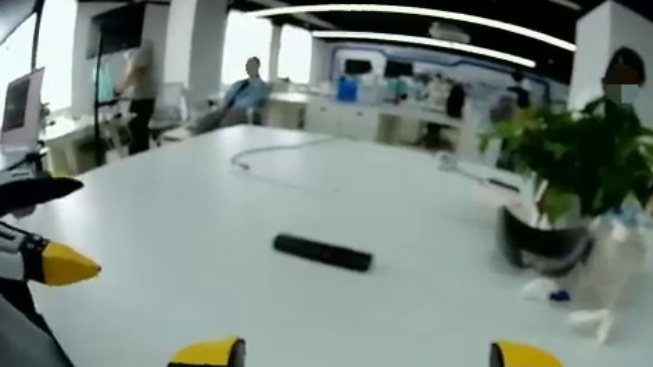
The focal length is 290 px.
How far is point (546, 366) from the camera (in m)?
0.079
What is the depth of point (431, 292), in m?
0.365
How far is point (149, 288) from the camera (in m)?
0.286
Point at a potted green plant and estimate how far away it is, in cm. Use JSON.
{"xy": [591, 159], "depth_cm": 36.7}
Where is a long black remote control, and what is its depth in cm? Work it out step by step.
Position in the image: (320, 252)
Endpoints: (273, 241), (371, 264)
Size in the image = sqrt((371 - 273)**2 + (264 - 241)**2) = 101 px
Physical size ~ 14.7 cm
Depth = focal length * physical size / size in the image = 290 * 14.7 / 101 = 42.2 cm
